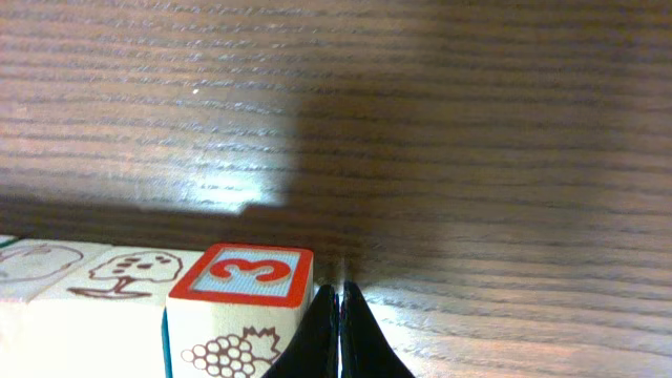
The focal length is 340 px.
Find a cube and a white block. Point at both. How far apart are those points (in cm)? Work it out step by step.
Cube: pixel (238, 299), depth ≈ 7.5 cm
White block: pixel (38, 261), depth ≈ 9.1 cm
Offset in the image plane ≈ 5.9 cm
Depth offset = 9.1 − 7.5 = 1.6 cm
Distance = √(offset in the image plane² + depth offset²) = √(5.9² + 1.6²) = 6.1 cm
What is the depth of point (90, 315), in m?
0.077
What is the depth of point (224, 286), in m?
0.079
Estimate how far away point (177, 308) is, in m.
0.075
